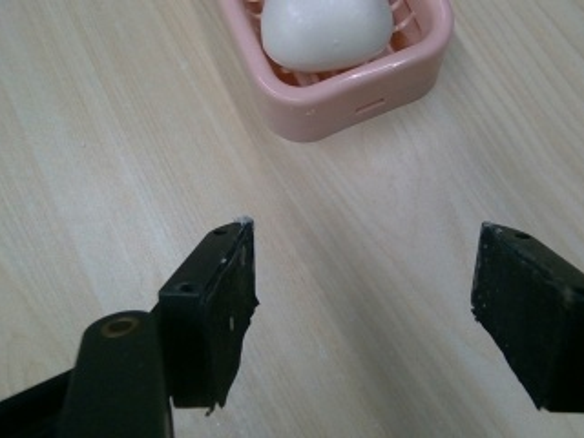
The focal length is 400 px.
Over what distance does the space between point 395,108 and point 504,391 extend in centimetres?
13.0

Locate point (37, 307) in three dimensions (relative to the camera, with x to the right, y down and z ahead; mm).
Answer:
(-108, 38, 177)

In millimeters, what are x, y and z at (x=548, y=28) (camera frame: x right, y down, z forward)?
(125, -93, 182)

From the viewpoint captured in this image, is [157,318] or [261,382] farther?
[261,382]

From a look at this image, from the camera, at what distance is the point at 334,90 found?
0.501ft

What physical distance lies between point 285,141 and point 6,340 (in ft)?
0.476

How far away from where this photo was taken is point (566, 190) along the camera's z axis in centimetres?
16.7

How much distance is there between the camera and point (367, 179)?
0.176 m

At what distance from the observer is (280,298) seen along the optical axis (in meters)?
0.169

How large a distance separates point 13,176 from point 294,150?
12.8 cm

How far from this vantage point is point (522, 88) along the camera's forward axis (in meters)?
0.177

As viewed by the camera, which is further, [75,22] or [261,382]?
[75,22]

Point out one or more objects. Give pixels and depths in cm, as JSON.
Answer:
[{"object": "dish", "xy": [396, 70], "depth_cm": 15.3}, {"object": "soap", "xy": [327, 31], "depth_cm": 14.5}]

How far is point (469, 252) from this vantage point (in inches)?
6.52

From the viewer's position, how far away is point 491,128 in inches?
6.90

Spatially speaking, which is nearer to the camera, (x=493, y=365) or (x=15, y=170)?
(x=493, y=365)

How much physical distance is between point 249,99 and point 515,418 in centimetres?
17.9

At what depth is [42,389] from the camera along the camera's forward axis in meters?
0.065
